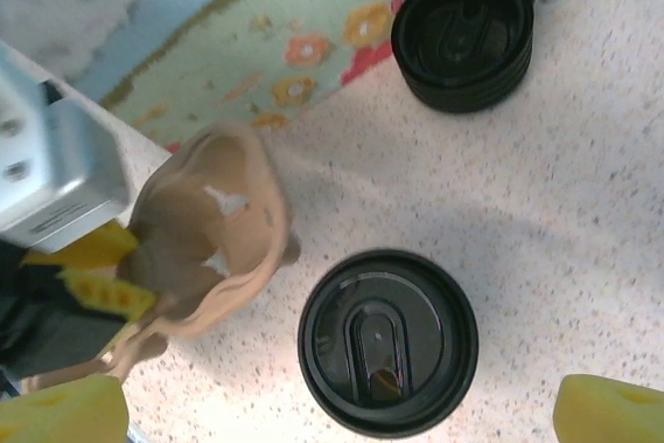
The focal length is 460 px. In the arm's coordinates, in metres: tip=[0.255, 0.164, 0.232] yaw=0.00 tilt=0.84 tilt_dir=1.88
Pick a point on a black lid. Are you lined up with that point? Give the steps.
Black lid: at (388, 344)
Spot straight below the gripper: (426, 390)
Gap right in the picture ≈ -0.016 m
Gap up in the picture ≈ 0.020 m
Picture right, in the arm's axes = (cos(yaw), sin(yaw)) = (cos(0.00), sin(0.00)) = (1.000, 0.000)
Picture up, in the arm's axes = (-sin(yaw), cos(yaw)) = (0.000, 1.000)
Move = gap right × picture right + gap up × picture up = -0.016 × (1.000, 0.000) + 0.020 × (0.000, 1.000) = (-0.016, 0.020) m
Target = tip + move = (0.255, 0.164) + (-0.016, 0.020) = (0.239, 0.184) m
Distance to move = √((-0.016)² + 0.020²) = 0.026 m
Lined up (within 0.02 m)? 0.026 ≥ 0.02, so no
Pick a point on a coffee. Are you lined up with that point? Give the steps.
Coffee: at (208, 236)
Spot straight below the gripper: (426, 390)
Gap right in the picture ≈ -0.131 m
Gap up in the picture ≈ 0.091 m
Picture right, in the arm's axes = (cos(yaw), sin(yaw)) = (cos(0.00), sin(0.00)) = (1.000, 0.000)
Picture up, in the arm's axes = (-sin(yaw), cos(yaw)) = (0.000, 1.000)
Move = gap right × picture right + gap up × picture up = -0.131 × (1.000, 0.000) + 0.091 × (0.000, 1.000) = (-0.131, 0.091) m
Target = tip + move = (0.255, 0.164) + (-0.131, 0.091) = (0.124, 0.255) m
Distance to move = √((-0.131)² + 0.091²) = 0.160 m
Lined up (within 0.02 m)? 0.160 ≥ 0.02, so no
